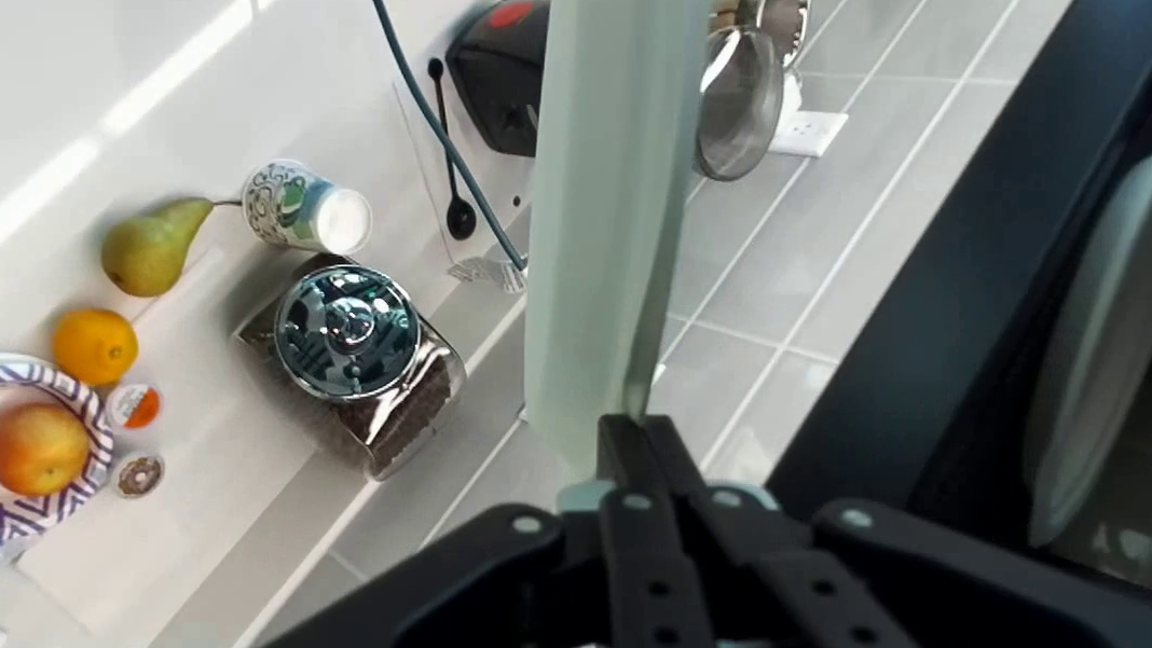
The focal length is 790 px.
Using the usual image convention with the origin at the top-left corner, which has a smaller row index: the jar or the pear?
the pear
If the pear gets towed away from the middle of the image, which side goes last, right or left?
right
To find the patterned cup in the image after spotting the grinder, should I look right or left?
left
In a swap of the grinder and the pear, is the grinder's trip across the image toward the right or left?
left
Which side of the patterned cup needs a block so the orange at (95, 346) can't slide sideways into it, right or left, from the camera's view?
left
Which would survive longer if the image were gradually cropped from the right: the orange at (95, 346) or the mirrored lid?
the orange
